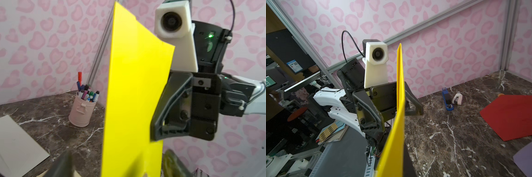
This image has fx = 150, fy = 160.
### Which side would I find the yellow envelope @ [135, 86] on relative to my fingers, left or right?
right

### How far does the TCP still need to travel forward to reach the level of the yellow envelope @ [135, 86] (inches)? Number only.
0.6

